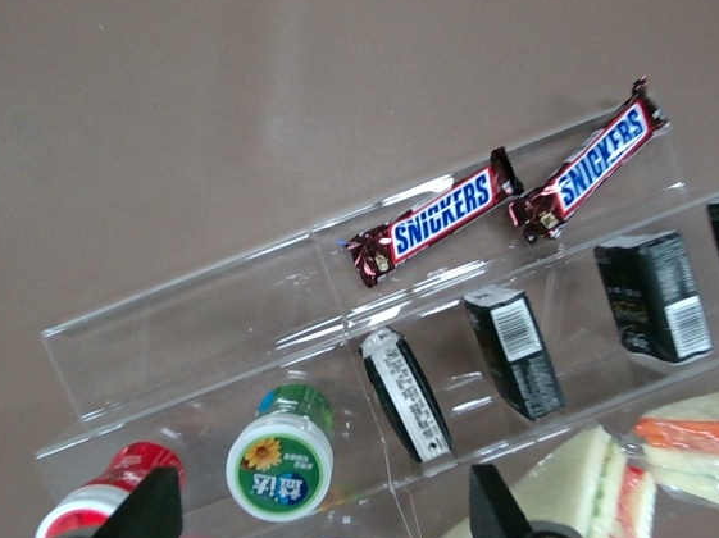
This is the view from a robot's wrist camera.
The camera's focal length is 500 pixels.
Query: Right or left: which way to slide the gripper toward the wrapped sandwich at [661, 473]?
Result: Confirmed: right.
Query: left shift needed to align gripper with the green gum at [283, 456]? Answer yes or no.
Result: Yes
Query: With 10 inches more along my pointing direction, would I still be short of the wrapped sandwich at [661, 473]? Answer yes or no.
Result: No
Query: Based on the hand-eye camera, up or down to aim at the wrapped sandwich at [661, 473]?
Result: It's down.
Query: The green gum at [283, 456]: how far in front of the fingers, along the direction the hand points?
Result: 4 inches more.
